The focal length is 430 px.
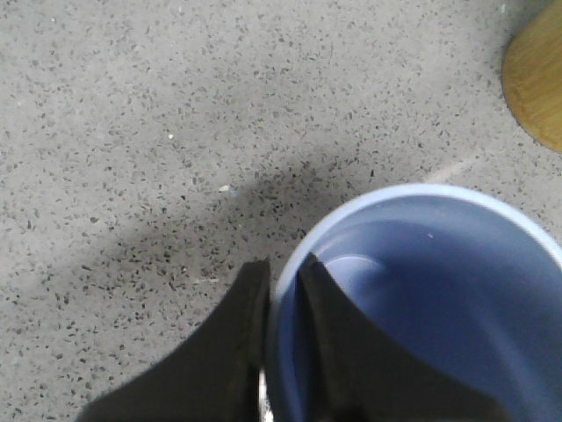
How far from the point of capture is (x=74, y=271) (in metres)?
0.193

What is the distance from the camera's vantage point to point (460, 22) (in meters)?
0.234

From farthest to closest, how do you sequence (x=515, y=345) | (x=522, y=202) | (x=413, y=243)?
(x=522, y=202) → (x=413, y=243) → (x=515, y=345)

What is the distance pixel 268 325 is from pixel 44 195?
0.466 ft

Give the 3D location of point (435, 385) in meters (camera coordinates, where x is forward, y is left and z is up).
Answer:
(0.065, -0.023, -0.029)

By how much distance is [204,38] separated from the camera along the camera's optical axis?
219 millimetres

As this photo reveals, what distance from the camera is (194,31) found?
219 millimetres

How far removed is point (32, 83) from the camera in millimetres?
206

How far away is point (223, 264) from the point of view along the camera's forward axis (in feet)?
0.654

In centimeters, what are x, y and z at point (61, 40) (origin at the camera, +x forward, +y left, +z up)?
(21.1, 10.7, 7.4)

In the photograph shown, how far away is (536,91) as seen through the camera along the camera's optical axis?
0.671 ft

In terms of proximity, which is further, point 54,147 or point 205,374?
point 54,147

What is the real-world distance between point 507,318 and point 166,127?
162 mm

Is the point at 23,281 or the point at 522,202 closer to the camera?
the point at 23,281

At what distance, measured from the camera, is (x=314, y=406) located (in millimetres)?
80

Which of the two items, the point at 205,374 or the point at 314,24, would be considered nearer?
the point at 205,374

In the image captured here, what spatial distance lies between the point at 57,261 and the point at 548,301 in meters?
0.188

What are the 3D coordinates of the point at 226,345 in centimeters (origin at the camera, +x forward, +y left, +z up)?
(7.7, 1.0, -2.7)

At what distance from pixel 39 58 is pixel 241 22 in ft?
0.326

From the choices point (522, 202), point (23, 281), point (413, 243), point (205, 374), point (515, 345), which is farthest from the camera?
point (522, 202)

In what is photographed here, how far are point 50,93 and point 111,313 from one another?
107mm

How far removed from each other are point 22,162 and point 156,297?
0.287ft

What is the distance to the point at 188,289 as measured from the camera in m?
0.196
